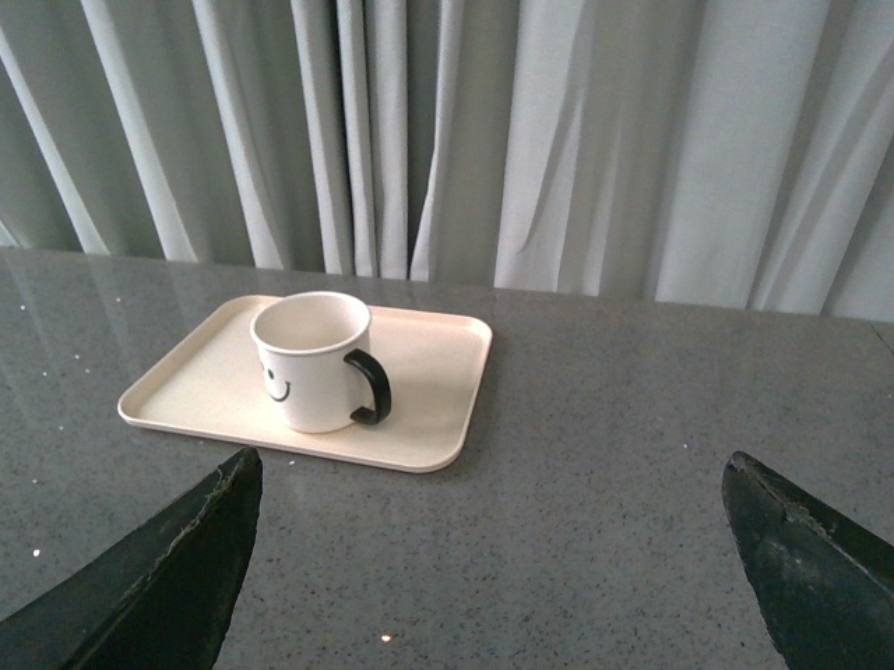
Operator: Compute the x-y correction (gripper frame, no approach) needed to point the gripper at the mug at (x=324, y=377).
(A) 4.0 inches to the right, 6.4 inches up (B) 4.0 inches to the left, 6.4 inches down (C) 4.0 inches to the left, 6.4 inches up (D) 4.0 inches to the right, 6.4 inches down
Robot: B
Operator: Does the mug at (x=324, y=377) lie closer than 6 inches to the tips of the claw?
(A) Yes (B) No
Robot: B
